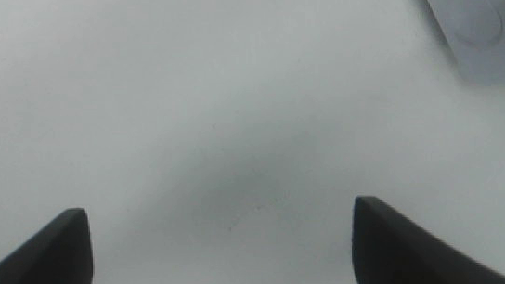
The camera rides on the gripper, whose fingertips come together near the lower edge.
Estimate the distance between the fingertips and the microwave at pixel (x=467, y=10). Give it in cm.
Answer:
20.5 cm
